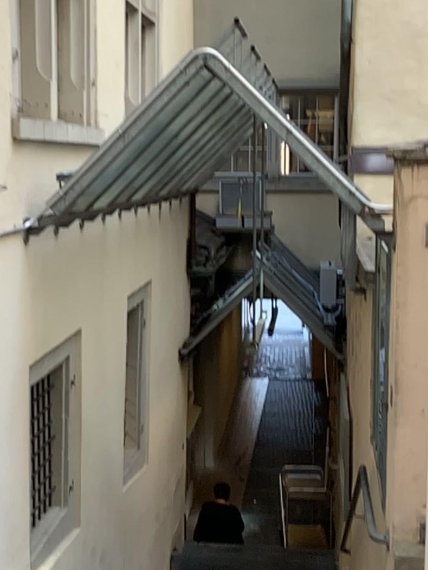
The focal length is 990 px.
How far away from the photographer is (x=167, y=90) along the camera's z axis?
4870 millimetres

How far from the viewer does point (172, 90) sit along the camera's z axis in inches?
192

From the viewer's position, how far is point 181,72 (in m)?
4.85

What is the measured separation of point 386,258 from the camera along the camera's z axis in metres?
4.64

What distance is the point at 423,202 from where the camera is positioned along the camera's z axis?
174 inches

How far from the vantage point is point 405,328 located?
14.8 ft
